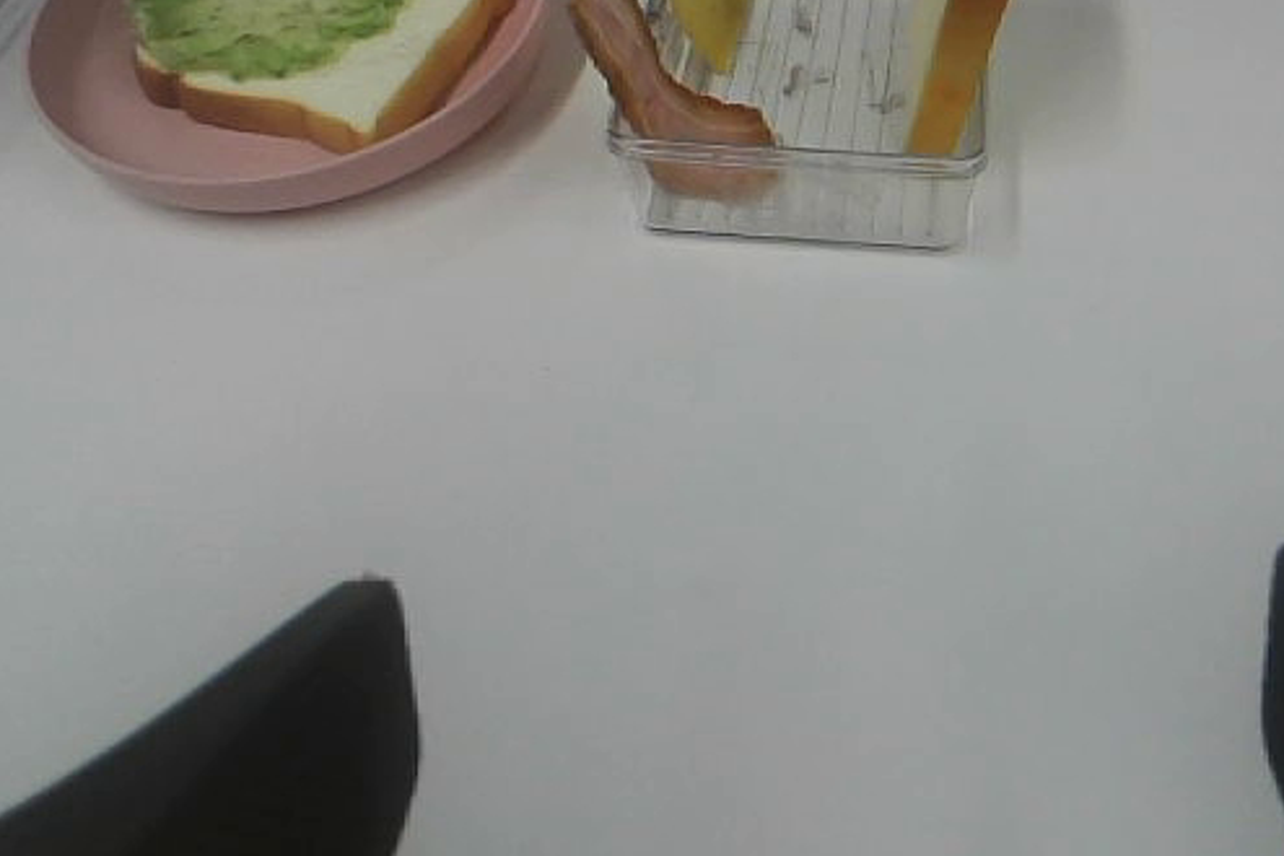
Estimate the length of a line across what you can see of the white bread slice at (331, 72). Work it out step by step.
Real span: about 12.4 cm
Opposite edges: (189, 115), (493, 25)
Span in pixels = sqrt((493 - 189)^2 + (115 - 25)^2) = 317 px
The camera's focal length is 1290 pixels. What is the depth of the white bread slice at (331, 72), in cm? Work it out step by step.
Depth = focal length * real span / span in pixels = 1290 * 12.4 / 317 = 50.5 cm
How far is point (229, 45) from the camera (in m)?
0.52
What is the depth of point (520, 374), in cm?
44.5
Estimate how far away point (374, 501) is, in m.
0.41
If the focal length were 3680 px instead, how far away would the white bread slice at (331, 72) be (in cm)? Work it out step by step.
Depth = focal length * real span / span in pixels = 3680 * 12.4 / 317 = 143.9 cm
